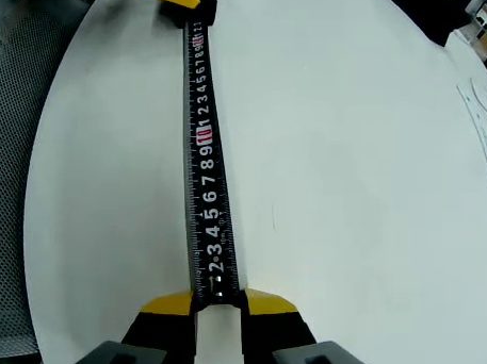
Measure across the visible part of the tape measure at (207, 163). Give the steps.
Real size ≈ 2.3 cm
Opposite edges: (185, 166), (223, 162)
Apparent size = √((223 − 185)² + (166 − 162)²) = 38 px
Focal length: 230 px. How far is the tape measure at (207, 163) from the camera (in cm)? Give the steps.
Distance = focal length × real size ÷ apparent size = 230 × 2.3 ÷ 38 = 13.9 cm
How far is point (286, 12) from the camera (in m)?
0.19
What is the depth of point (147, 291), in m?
0.13
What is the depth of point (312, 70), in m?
0.17
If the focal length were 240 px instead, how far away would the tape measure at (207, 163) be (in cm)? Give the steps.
Distance = focal length × real size ÷ apparent size = 240 × 2.3 ÷ 38 = 14.5 cm
